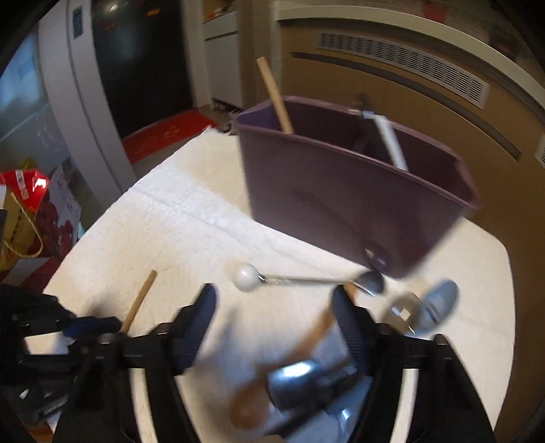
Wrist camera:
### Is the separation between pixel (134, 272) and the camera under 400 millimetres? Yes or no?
yes

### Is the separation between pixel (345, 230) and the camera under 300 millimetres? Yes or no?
yes

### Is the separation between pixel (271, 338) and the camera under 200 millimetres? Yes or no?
yes

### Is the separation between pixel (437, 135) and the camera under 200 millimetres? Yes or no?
no

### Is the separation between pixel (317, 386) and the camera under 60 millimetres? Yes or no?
no

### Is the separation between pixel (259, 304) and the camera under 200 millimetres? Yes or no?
yes

